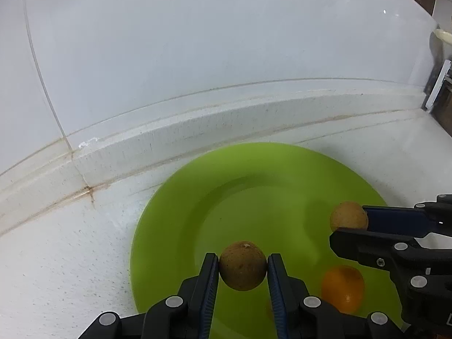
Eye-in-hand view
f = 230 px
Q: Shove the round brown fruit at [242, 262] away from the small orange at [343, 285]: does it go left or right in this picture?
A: left
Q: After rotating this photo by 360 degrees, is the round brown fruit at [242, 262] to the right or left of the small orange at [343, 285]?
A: left
